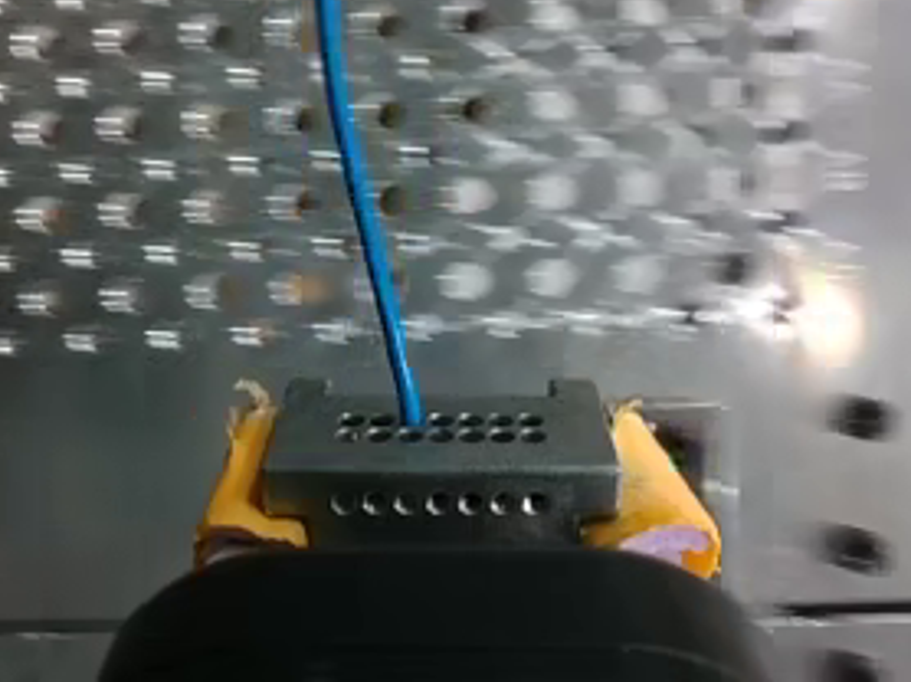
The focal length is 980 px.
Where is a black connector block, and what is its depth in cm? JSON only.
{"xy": [444, 444], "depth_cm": 12.1}
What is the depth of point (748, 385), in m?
0.225
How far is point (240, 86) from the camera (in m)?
0.228
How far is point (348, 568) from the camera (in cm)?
8.5
